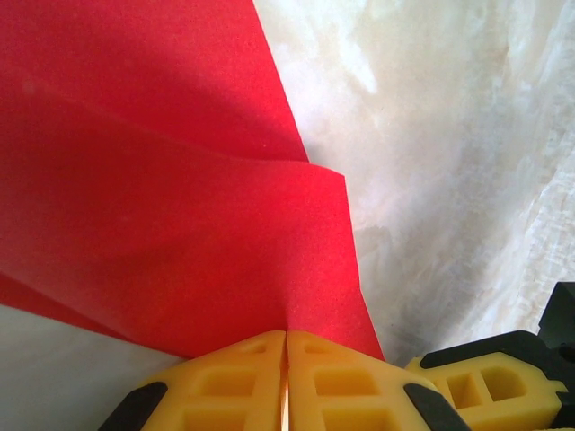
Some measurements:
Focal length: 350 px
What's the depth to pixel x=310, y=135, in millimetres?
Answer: I'd say 84 mm.
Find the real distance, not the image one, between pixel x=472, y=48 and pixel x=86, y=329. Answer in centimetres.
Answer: About 14.2 cm, straight-line.
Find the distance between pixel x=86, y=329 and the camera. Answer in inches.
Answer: Roughly 2.4 in from the viewpoint.
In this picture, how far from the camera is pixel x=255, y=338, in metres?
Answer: Roughly 0.083 m.
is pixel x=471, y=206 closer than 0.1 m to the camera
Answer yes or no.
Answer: no
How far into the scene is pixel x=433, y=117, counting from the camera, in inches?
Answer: About 4.6 in from the camera.
